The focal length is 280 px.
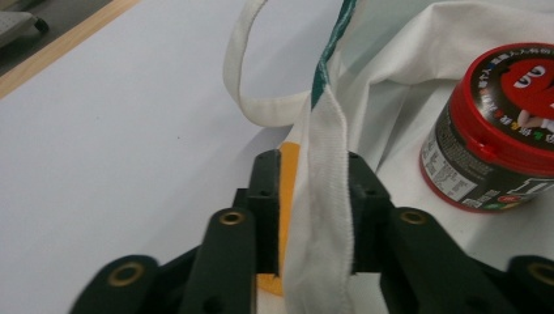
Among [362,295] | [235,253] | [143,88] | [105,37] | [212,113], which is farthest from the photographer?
[105,37]

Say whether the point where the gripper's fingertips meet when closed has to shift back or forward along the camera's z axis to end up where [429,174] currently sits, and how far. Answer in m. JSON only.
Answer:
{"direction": "forward", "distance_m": 0.062}

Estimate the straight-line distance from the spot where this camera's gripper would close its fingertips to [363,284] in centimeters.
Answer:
8.6

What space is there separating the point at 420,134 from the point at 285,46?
0.471 feet

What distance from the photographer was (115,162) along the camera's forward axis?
0.230 metres

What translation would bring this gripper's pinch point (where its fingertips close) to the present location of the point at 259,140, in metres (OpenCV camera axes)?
(-0.023, -0.020, 0.106)

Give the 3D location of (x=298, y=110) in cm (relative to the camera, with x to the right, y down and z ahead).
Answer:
(1.6, -3.5, 21.1)

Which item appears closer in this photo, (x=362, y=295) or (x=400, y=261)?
(x=400, y=261)

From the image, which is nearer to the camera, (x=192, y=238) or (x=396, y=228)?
(x=396, y=228)

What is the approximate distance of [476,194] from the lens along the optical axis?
15.1 cm

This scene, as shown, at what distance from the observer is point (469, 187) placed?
15.0 centimetres

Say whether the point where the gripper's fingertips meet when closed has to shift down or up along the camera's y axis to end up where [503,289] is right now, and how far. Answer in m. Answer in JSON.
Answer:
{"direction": "down", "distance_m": 0.021}

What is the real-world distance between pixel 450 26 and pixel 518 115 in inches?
3.53

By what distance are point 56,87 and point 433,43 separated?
341 millimetres

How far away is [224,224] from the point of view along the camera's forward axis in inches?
2.77

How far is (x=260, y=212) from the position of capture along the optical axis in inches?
3.08

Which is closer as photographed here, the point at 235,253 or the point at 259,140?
the point at 235,253

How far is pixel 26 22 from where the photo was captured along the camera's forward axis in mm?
1347

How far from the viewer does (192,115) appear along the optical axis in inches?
9.50

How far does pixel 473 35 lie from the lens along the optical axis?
0.589ft

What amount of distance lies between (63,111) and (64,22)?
5.209ft

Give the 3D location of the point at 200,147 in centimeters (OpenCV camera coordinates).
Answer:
(-6.1, -0.8, 22.5)

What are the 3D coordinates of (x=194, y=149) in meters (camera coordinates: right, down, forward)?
(-0.066, -0.006, 0.224)

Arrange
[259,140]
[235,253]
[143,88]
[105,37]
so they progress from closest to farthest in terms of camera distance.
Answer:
1. [235,253]
2. [259,140]
3. [143,88]
4. [105,37]

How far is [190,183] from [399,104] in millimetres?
159

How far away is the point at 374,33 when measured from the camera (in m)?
0.240

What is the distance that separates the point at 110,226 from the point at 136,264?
0.557 ft
